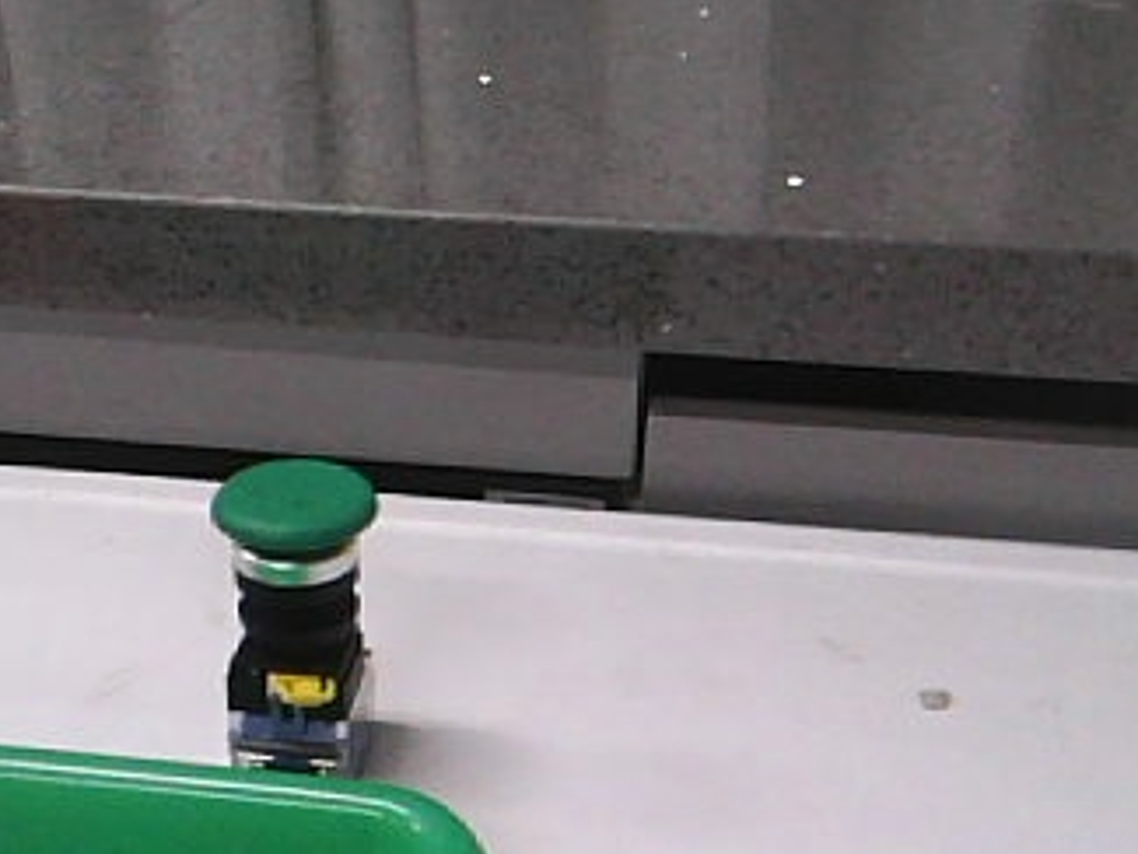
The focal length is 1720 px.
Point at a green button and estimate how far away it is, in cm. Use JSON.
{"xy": [299, 505], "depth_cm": 39.4}
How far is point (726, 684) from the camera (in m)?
0.465
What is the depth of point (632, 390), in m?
0.541
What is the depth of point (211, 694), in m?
0.464
